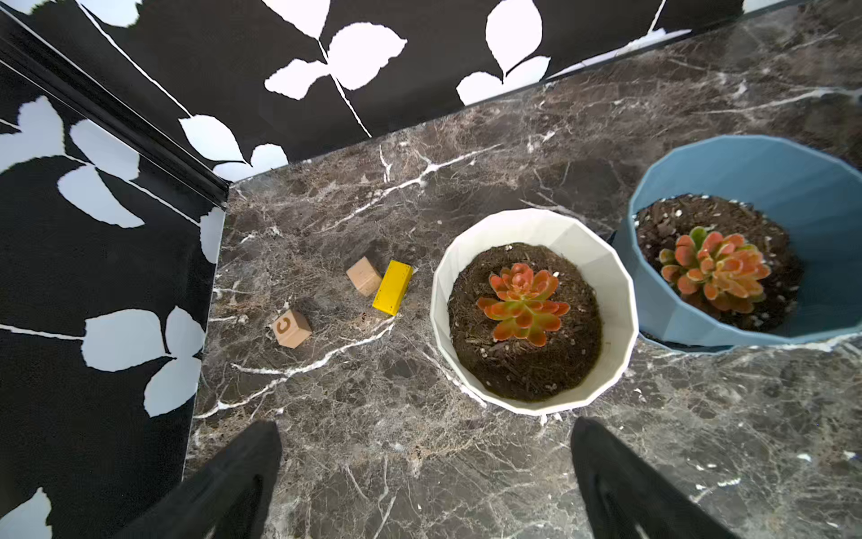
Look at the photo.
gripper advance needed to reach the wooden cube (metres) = 0.22
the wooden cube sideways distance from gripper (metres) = left: 0.16
